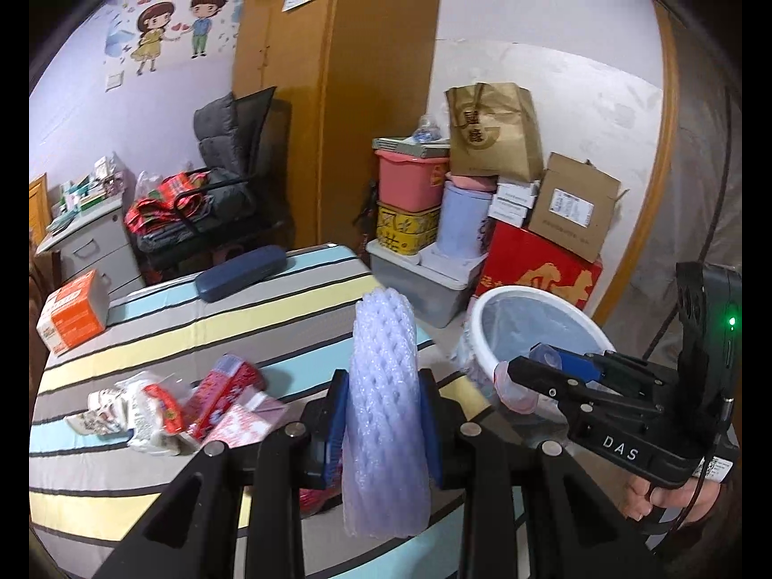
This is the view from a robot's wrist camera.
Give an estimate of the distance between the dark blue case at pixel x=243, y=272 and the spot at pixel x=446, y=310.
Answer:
approx. 78.3 centimetres
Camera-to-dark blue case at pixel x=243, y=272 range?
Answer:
approx. 34.4 centimetres
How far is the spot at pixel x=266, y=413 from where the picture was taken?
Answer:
approx. 16.6 centimetres
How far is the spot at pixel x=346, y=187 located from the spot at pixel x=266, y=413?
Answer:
approx. 86.0 centimetres
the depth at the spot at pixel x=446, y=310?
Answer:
approx. 99.5 centimetres
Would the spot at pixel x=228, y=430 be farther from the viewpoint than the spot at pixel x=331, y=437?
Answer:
yes
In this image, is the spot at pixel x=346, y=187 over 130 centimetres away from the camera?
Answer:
no
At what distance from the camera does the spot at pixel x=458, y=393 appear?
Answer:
approx. 25.3 centimetres
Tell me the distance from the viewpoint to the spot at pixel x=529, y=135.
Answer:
approx. 58.2 centimetres
